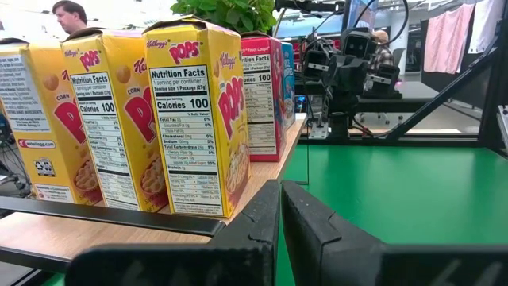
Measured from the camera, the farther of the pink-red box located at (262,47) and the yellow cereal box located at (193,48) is the pink-red box.
